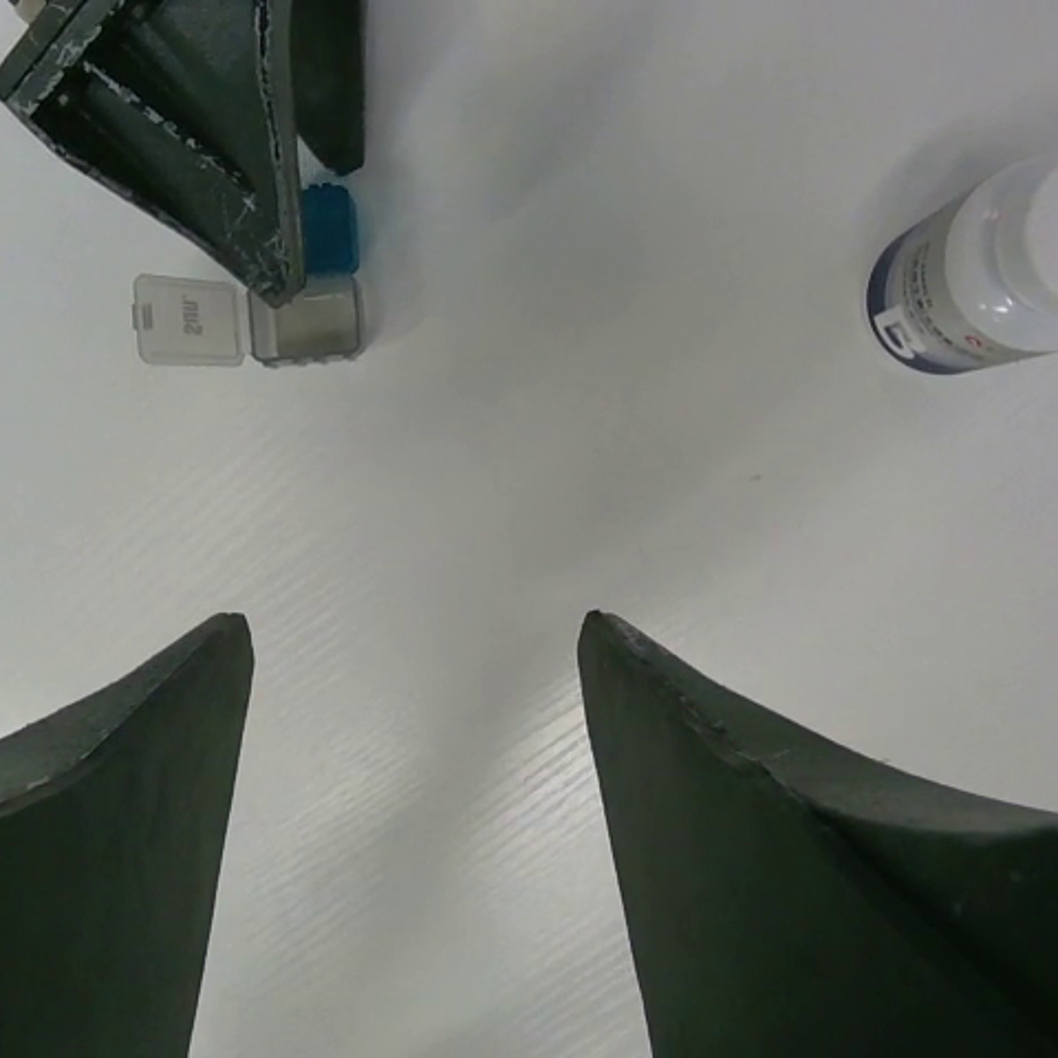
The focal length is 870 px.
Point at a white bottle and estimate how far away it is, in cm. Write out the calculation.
Pixel: (1006, 276)
Edge pixels: (981, 185), (1019, 357)
Size in pixels = sqrt((1019 - 981)**2 + (357 - 185)**2) = 176 px
True size ~ 4.6 cm
Distance = focal length * true size / size in pixels = 870 * 4.6 / 176 = 22.7 cm
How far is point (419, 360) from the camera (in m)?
0.306
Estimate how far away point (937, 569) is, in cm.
28.5
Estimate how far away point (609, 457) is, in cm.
29.8
